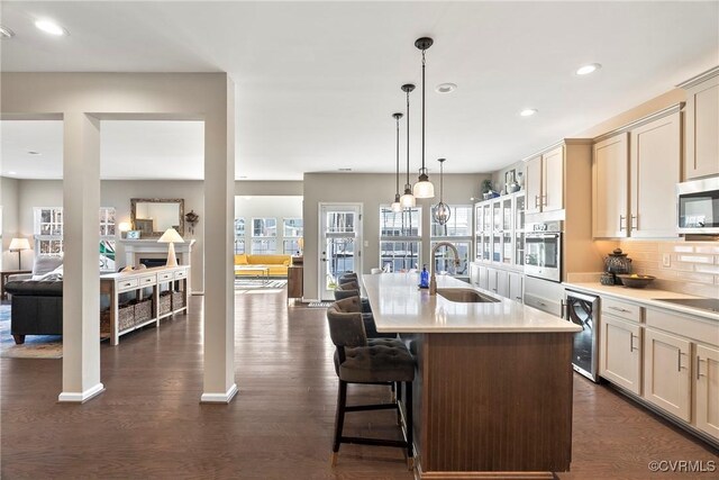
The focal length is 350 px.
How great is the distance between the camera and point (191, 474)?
1.99 metres

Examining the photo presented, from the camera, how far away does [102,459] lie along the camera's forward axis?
6.97 feet

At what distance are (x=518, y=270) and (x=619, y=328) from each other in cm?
208

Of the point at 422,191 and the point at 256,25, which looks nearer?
the point at 256,25

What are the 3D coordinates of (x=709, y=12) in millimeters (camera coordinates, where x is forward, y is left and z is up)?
(2027, -2013, 1305)

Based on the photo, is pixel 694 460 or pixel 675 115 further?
pixel 675 115

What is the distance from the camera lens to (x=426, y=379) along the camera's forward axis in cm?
187

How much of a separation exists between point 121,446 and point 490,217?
18.7 ft

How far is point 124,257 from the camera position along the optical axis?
8109mm

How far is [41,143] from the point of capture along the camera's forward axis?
5.02 metres

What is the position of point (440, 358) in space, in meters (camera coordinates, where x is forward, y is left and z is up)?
(1.88, -0.43, -0.63)

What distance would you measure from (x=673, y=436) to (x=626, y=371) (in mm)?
527

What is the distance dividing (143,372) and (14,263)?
7.26 meters

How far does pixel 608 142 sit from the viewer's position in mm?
3412

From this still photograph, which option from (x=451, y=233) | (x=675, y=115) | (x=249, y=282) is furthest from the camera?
(x=249, y=282)

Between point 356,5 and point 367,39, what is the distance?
350 millimetres

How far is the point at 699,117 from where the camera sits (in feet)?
8.16

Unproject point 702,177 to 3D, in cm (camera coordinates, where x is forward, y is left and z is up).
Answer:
(247, -241, 44)

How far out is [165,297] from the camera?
5465mm

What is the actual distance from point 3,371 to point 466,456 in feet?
14.2

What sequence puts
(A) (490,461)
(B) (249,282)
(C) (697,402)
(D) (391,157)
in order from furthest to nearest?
(B) (249,282), (D) (391,157), (C) (697,402), (A) (490,461)

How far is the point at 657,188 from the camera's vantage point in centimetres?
289
